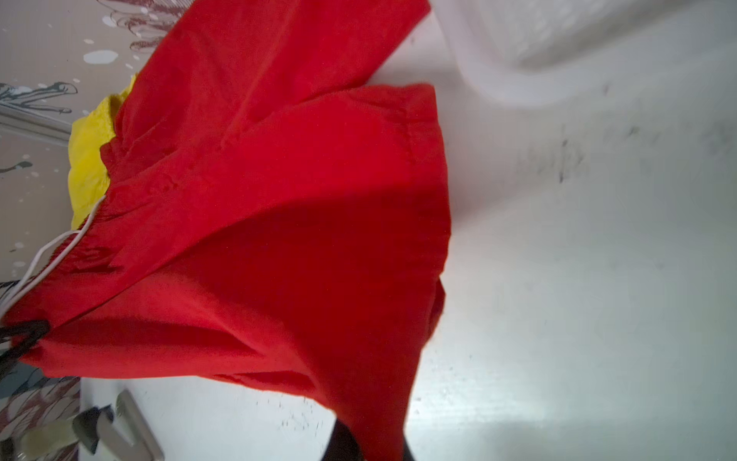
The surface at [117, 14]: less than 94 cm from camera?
yep
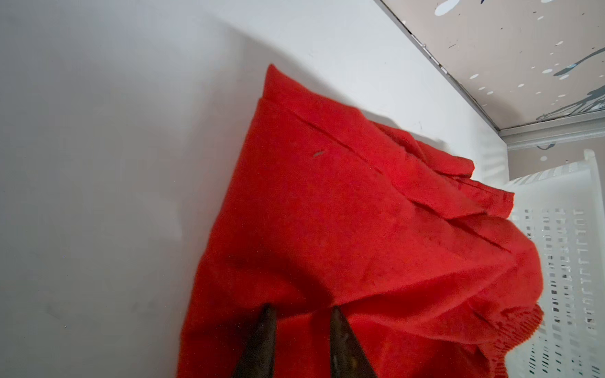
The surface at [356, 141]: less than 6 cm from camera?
nope
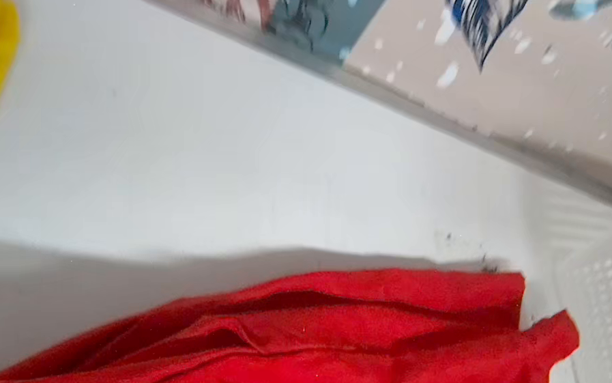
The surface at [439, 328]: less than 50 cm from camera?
yep
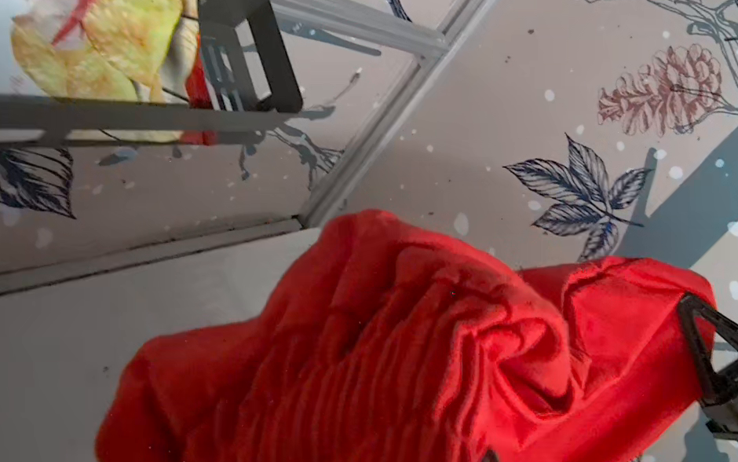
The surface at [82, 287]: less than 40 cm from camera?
nope
